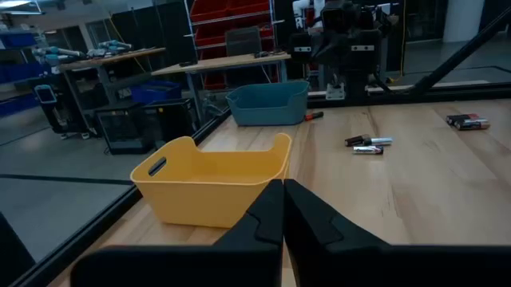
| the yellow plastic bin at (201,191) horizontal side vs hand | left |
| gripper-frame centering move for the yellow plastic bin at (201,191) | left 0.08 m; down 0.10 m |
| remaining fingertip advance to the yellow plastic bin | 0.17 m |
